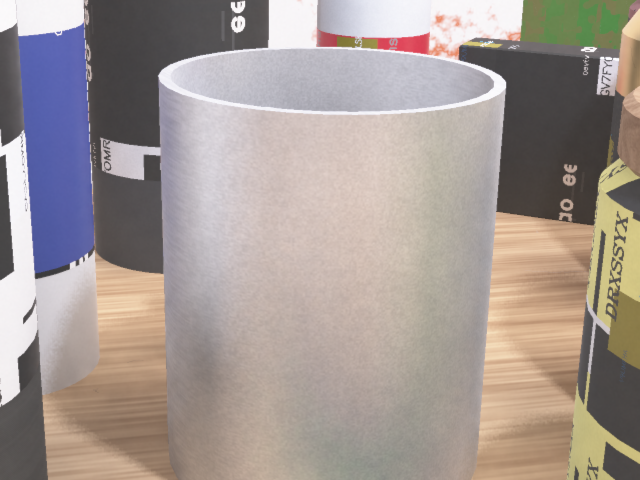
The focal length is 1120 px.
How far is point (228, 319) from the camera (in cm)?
27.8
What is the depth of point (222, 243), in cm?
27.3
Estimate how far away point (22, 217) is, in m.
0.269
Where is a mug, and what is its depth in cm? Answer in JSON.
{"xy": [327, 262], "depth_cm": 26.5}
